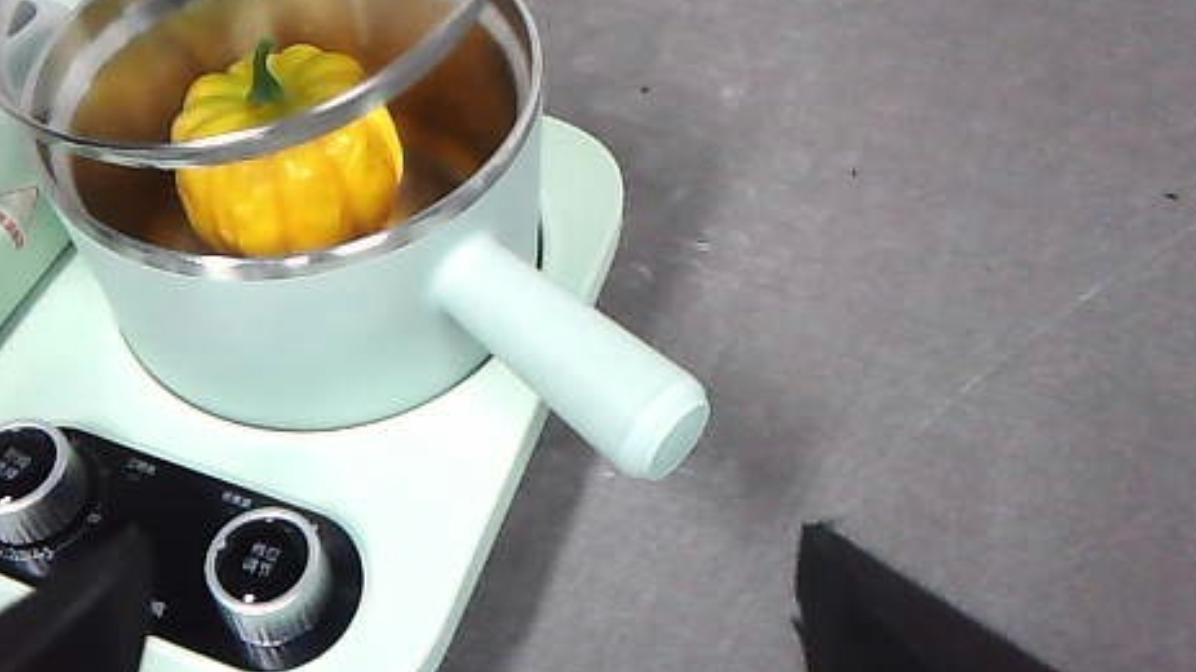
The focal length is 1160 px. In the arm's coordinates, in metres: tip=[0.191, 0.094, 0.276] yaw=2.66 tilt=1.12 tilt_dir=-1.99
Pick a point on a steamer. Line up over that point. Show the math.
Steamer: pixel (324, 321)
Spot straight below the gripper: below the image
Gap right in the image ≈ -0.058 m
Gap up in the image ≈ 0.155 m
Image right, in the arm's axes = (cos(yaw), sin(yaw)) = (cos(2.66), sin(2.66)) = (-0.886, 0.463)
Image up, in the arm's axes = (-sin(yaw), cos(yaw)) = (-0.463, -0.886)
Move = gap right * image right + gap up * image up = -0.058 * (-0.886, 0.463) + 0.155 * (-0.463, -0.886) = (-0.020, -0.164) m
Target = tip + move = (0.191, 0.094) + (-0.020, -0.164) = (0.171, -0.070) m
Distance to move = sqrt((-0.020)^2 + (-0.164)^2) = 0.165 m
Lined up to begin with (within 0.02 m)? 0.165 >= 0.02, so no
